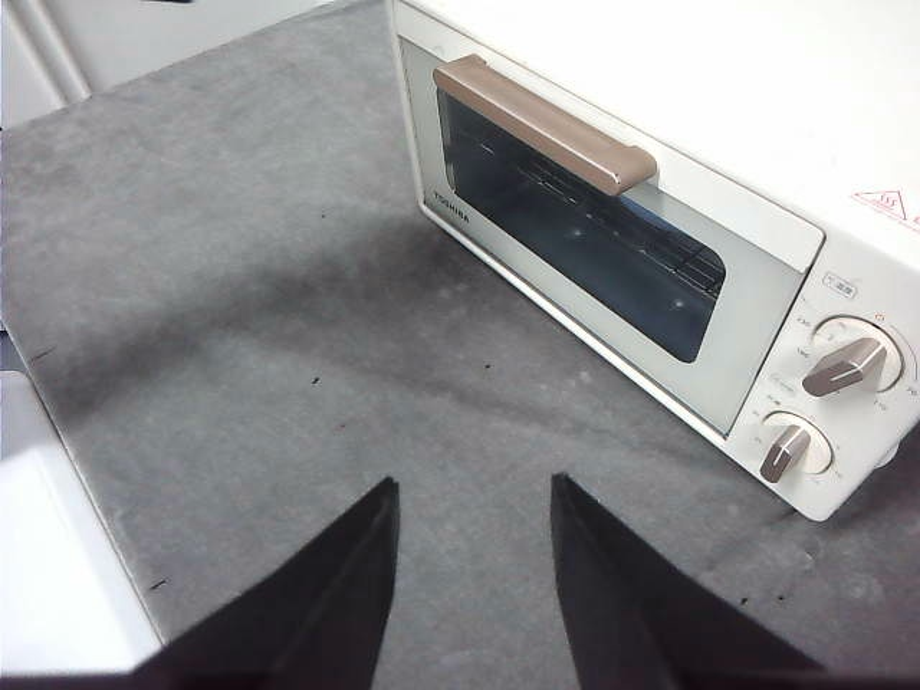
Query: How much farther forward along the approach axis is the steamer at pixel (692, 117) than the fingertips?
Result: About 202mm, forward only.
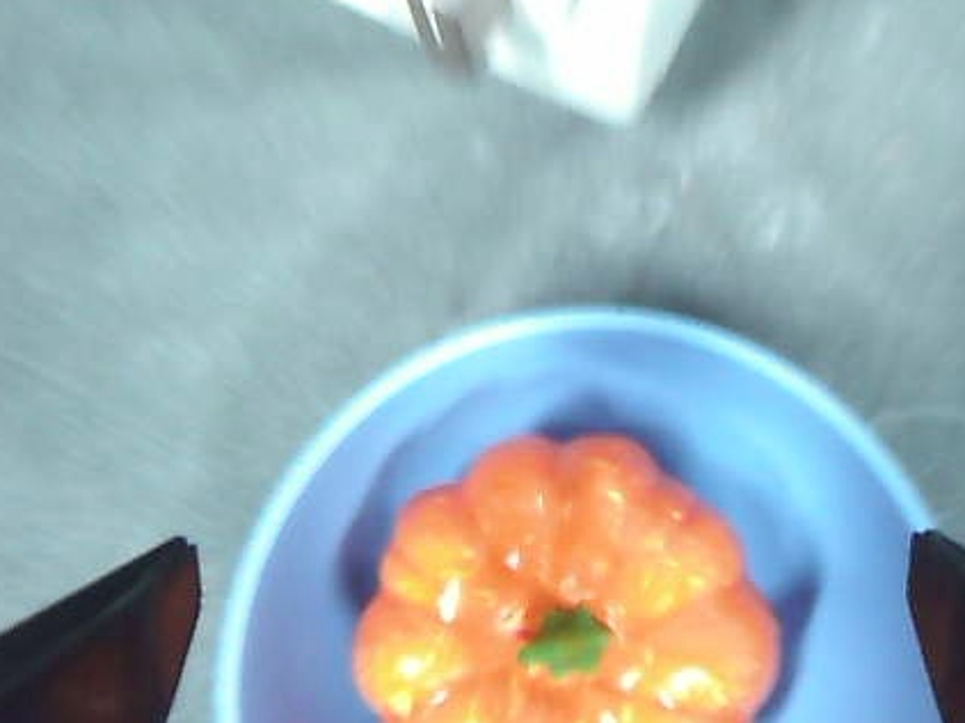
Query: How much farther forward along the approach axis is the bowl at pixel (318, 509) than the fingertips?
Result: About 73mm, forward only.
